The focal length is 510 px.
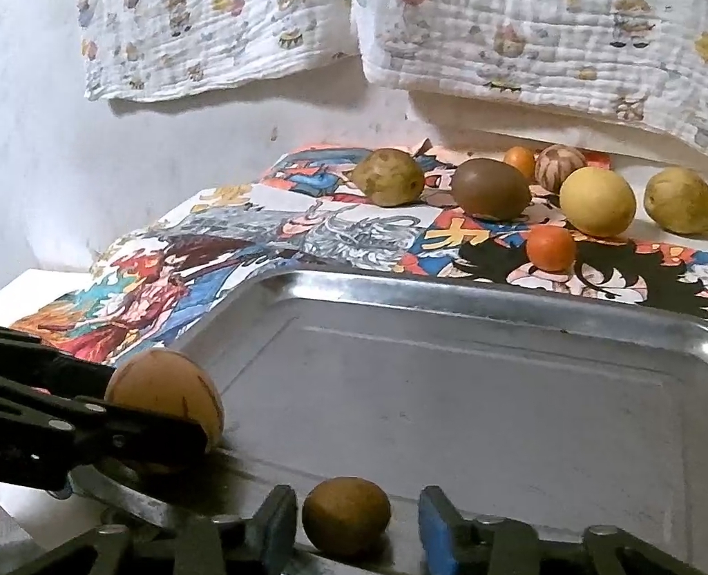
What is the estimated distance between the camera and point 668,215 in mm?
361

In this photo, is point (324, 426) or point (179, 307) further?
point (179, 307)

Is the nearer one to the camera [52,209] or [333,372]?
[333,372]

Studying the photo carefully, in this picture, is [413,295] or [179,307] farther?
[179,307]

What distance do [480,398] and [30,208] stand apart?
119.8 cm

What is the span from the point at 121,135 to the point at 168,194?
14.2 centimetres

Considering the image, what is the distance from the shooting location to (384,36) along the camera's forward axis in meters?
0.459

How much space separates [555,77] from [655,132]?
0.111 meters

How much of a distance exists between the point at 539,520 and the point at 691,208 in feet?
1.020

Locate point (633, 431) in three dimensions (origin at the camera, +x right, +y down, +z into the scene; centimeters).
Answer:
(12.3, 5.9, 19.6)

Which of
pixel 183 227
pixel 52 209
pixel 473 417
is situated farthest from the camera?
pixel 52 209

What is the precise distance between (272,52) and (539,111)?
1.013 feet

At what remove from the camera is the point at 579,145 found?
0.476 metres

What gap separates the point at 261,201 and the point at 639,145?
377 millimetres

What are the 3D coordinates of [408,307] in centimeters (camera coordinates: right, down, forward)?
(3.2, 1.2, 30.5)

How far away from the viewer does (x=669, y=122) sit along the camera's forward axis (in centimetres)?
40.4

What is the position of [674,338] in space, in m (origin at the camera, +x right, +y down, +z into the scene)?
(0.174, 0.021, 0.242)

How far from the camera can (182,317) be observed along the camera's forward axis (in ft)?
1.098

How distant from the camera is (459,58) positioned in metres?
0.465

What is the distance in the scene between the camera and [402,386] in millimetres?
244

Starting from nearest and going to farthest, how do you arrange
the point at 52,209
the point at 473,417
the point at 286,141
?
the point at 473,417, the point at 286,141, the point at 52,209

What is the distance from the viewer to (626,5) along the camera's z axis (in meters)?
0.377

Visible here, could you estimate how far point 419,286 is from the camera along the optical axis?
1.003ft
